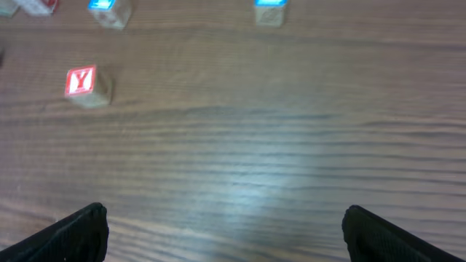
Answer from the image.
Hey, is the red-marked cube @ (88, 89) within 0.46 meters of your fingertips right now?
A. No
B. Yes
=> B
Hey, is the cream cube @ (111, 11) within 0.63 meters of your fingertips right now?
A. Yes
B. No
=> A
